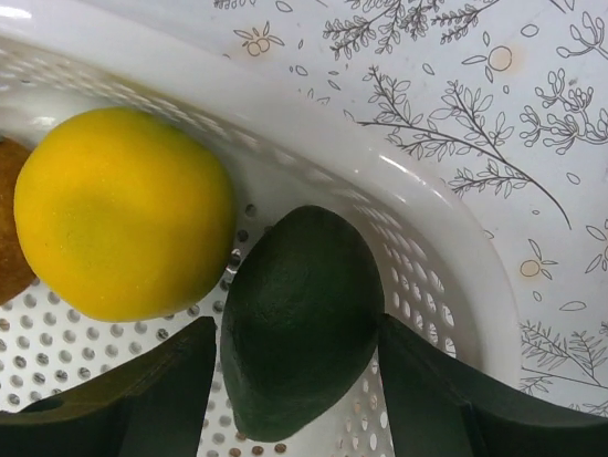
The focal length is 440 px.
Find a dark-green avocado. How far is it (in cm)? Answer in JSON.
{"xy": [303, 310], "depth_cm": 13.4}
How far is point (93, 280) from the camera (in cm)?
13.7
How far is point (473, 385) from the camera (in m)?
0.087
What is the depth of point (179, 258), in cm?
13.7
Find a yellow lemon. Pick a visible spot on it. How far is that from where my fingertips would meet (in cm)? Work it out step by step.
Where the fingertips would meet: pixel (295, 326), depth: about 14.9 cm
Yellow lemon: pixel (126, 204), depth: about 13.2 cm
Ahead = object depth - fingertip depth = 13.2 - 14.9 = -1.7 cm
Right of the fingertips: about -5.1 cm
Down from the fingertips: about -3.9 cm
Straight-line distance = sqrt(ahead^2 + right^2 + down^2) = sqrt((-1.7)^2 + (-5.1)^2 + (-3.9)^2) = 6.6 cm
